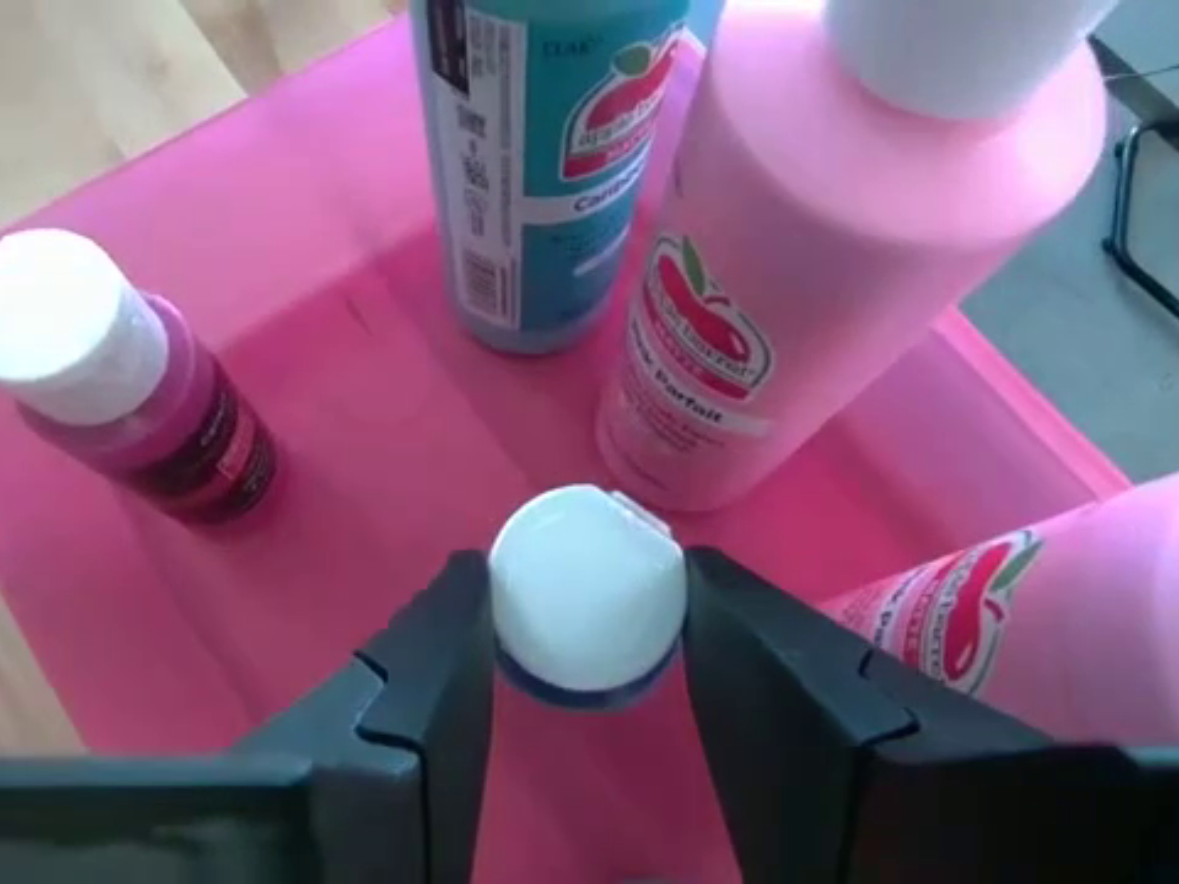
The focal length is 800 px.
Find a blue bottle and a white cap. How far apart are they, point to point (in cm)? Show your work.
Blue bottle: pixel (541, 69), depth ≈ 12.5 cm
White cap: pixel (55, 330), depth ≈ 12.2 cm
Difference across the image ≈ 8.6 cm
Depth difference = 12.5 - 12.2 = 0.3 cm
Distance = √(difference across the image² + depth difference²) = √(8.6² + 0.3²) = 8.6 cm
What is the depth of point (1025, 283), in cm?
122.9
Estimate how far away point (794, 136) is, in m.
0.09
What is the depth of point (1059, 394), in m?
1.17
